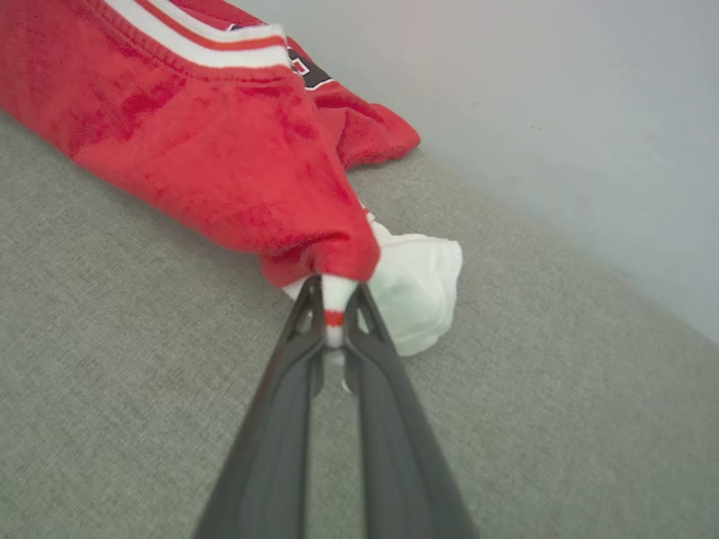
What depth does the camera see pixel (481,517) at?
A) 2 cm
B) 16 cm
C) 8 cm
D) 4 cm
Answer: B
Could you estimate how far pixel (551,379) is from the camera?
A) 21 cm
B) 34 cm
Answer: A
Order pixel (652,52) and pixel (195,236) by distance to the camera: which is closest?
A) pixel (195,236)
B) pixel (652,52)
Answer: A
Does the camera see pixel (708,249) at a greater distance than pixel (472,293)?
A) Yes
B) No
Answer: A
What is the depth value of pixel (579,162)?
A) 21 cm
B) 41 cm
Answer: B
